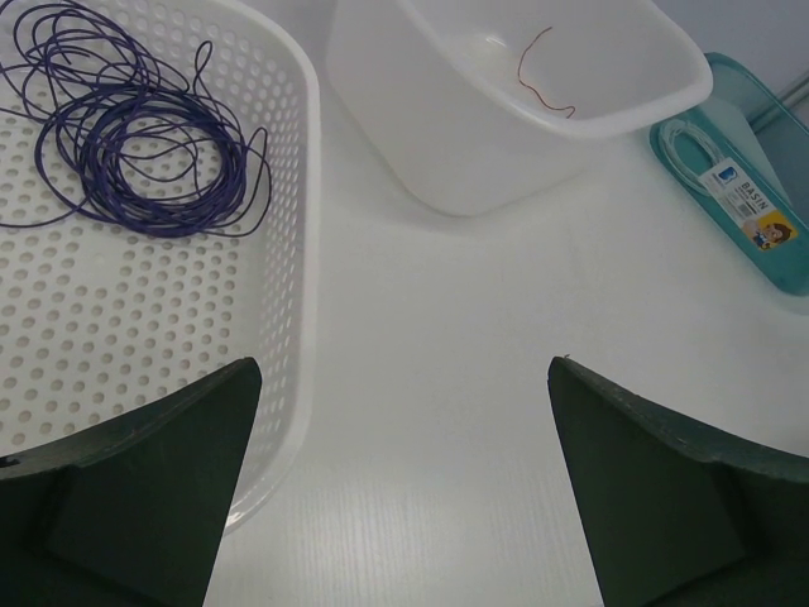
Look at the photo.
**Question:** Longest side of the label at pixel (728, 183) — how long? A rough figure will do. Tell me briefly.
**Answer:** close to 13 cm

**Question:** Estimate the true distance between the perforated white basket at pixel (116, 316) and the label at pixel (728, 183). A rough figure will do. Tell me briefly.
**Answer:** Close to 67 cm.

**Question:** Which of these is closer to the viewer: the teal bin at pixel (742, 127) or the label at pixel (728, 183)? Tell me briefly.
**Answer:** Closer: the label

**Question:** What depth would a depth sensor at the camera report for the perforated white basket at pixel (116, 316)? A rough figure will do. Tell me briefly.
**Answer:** Looks like 30 cm.

